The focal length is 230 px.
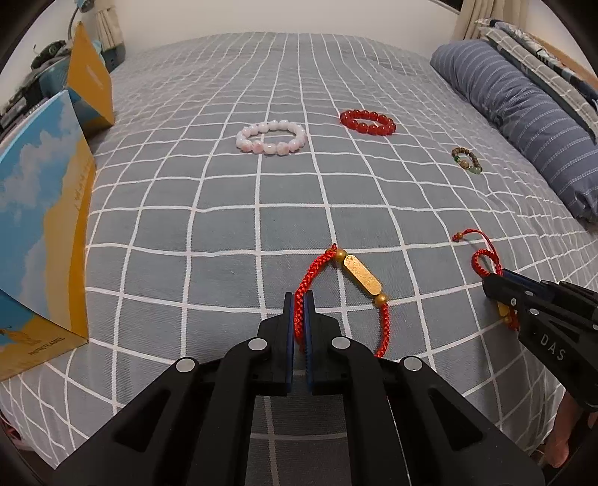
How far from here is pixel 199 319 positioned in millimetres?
121

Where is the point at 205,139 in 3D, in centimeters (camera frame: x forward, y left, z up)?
(21.7, 10.0, 11.6)

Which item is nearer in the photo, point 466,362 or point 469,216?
point 466,362

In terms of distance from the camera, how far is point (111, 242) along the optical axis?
0.135 meters

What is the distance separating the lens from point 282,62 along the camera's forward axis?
0.479 meters

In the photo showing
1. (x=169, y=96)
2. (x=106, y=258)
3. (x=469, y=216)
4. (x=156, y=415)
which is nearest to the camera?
(x=156, y=415)

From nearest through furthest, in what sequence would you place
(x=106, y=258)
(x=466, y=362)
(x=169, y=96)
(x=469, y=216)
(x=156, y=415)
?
1. (x=156, y=415)
2. (x=466, y=362)
3. (x=106, y=258)
4. (x=469, y=216)
5. (x=169, y=96)

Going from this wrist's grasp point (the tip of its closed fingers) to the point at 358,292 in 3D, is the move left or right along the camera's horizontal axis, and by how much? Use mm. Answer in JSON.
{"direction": "right", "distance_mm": 36}

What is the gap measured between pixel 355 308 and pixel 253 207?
9.7 cm

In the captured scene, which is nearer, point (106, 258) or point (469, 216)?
point (106, 258)

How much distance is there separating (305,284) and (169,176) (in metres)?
0.154

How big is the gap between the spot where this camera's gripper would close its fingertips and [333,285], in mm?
25

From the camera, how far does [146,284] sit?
4.91 inches

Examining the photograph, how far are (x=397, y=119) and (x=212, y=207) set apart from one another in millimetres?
312

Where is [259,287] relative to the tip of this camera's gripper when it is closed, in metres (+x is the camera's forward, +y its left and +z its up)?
(0.002, 0.022, 0.010)

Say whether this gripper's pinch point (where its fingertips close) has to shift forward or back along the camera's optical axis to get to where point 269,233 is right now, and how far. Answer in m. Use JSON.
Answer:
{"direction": "forward", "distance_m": 0.019}

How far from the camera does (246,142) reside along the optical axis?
0.199 metres

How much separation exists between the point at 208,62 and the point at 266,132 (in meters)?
0.574

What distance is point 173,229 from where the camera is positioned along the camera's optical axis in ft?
0.484

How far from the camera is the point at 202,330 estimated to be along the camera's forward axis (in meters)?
0.117

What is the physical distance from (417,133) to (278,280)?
297mm

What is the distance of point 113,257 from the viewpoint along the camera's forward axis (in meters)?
0.129

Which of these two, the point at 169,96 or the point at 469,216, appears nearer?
the point at 469,216

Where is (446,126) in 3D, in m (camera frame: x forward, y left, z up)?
(0.330, -0.289, 0.231)

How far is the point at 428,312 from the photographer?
12.5cm

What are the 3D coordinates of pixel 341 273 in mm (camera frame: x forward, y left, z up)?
(137, -27, -17)

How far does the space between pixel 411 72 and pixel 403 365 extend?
93.4 cm
